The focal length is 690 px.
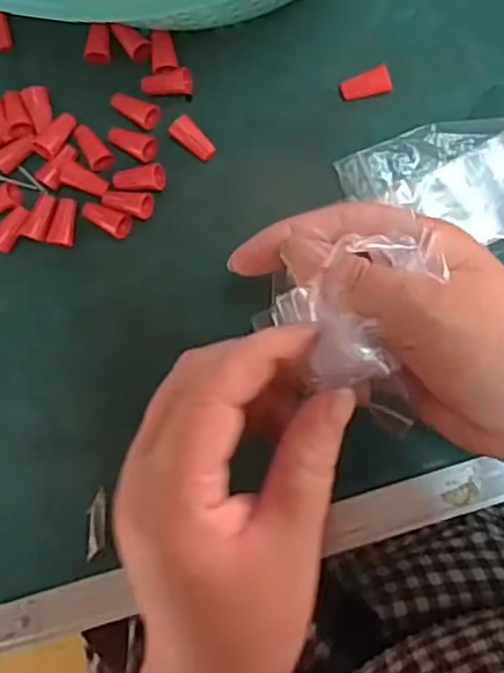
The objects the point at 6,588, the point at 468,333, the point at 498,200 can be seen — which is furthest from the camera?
the point at 6,588

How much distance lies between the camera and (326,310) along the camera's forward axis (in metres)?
0.239

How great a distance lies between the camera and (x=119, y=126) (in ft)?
1.074

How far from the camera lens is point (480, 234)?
29.5cm

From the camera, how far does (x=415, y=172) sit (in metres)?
0.299

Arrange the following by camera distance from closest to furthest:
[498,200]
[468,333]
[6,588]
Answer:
[468,333] < [498,200] < [6,588]

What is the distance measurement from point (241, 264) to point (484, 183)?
12.3 centimetres

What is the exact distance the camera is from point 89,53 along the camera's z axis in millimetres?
327

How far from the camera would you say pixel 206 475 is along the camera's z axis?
0.226 metres

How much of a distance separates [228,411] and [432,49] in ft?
0.642

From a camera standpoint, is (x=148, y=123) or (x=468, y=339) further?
(x=148, y=123)

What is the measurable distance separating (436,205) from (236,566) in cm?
16.9

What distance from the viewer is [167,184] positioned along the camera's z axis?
328 mm

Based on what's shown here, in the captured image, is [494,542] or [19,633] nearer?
[19,633]

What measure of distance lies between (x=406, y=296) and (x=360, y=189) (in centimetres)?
9.1

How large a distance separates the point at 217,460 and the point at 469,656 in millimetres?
145

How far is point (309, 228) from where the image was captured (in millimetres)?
248

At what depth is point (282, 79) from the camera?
31.6 cm

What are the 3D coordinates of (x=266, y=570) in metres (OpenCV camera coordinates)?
(0.005, 0.072, 0.231)

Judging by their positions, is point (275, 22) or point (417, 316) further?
point (275, 22)

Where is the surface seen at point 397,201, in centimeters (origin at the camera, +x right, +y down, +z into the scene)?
(6.5, -6.0, 30.1)

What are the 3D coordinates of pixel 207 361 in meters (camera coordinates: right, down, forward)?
(-0.014, 0.007, 0.235)

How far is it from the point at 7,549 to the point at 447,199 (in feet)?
0.863
